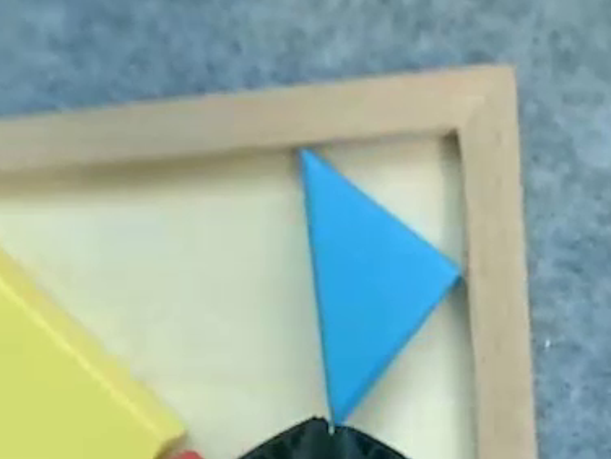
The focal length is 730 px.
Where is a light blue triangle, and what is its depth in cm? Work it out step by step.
Location: (381, 279)
Edges: (316, 287), (458, 270)
Apparent size = √((458 − 316)² + (287 − 270)²) = 143 px
Actual size ≈ 2.4 cm
Distance = focal length × actual size ÷ apparent size = 730 × 2.4 ÷ 143 = 12.3 cm
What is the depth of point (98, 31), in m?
0.138
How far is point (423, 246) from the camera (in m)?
0.121
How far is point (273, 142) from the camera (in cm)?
13.0
